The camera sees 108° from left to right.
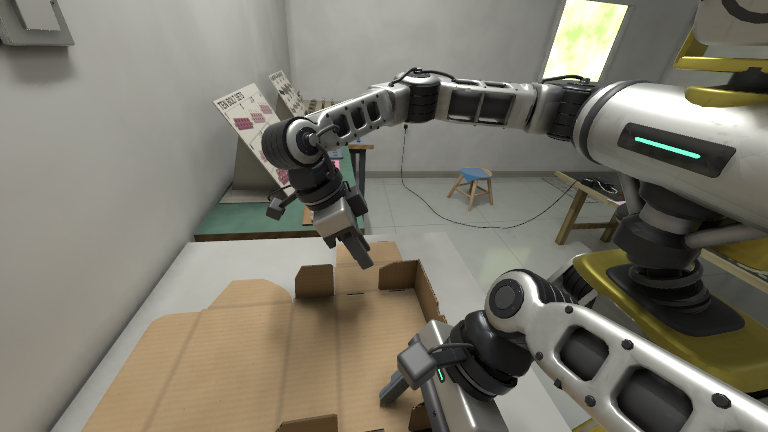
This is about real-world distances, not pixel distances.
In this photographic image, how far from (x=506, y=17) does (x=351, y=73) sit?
1.44m

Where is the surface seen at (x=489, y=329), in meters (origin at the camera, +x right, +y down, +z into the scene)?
(0.093, 0.100, 0.248)

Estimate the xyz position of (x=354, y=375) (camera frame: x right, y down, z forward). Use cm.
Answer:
(-4.0, 21.9, 38.6)

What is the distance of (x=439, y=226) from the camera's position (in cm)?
224.1

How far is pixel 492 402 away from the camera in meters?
0.26

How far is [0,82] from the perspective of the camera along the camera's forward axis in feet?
0.92

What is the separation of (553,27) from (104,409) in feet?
11.41

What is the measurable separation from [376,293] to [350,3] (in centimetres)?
251.4

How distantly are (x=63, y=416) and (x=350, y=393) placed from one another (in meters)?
0.33

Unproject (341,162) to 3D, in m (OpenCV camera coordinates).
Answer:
(-0.169, -0.213, 1.117)

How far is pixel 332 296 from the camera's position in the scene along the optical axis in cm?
50.7

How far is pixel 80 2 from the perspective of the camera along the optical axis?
37.4 cm

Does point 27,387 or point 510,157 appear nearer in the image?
point 27,387

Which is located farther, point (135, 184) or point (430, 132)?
point (430, 132)

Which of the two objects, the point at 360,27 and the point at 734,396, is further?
the point at 360,27

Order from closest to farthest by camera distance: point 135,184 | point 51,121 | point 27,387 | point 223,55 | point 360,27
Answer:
1. point 27,387
2. point 51,121
3. point 135,184
4. point 223,55
5. point 360,27

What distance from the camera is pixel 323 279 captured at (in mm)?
488

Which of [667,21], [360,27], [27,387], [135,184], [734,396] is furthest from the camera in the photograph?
[667,21]

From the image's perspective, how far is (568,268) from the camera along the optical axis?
2.147 feet

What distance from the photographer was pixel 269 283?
523 millimetres

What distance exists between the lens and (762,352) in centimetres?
40.1

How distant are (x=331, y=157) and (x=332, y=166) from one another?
0.80 meters

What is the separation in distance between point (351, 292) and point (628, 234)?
1.455 ft
